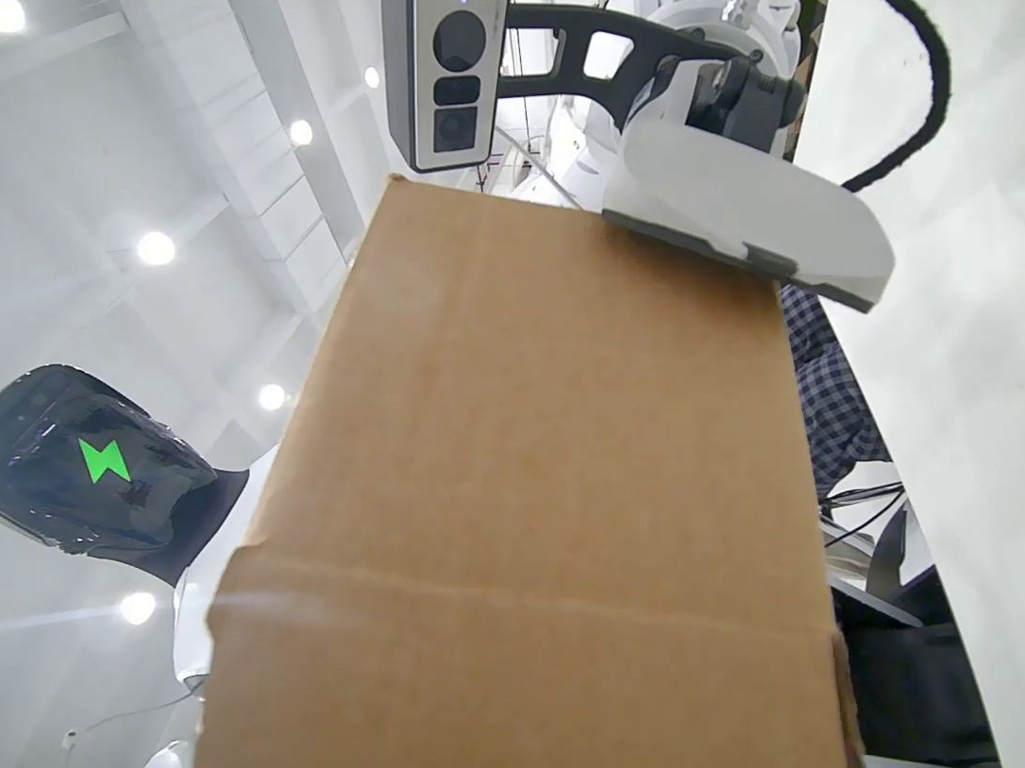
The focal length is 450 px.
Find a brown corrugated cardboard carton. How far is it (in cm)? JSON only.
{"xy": [521, 619], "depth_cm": 5.4}
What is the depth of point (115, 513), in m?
0.413
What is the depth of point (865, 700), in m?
0.576
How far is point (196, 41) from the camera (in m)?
3.502
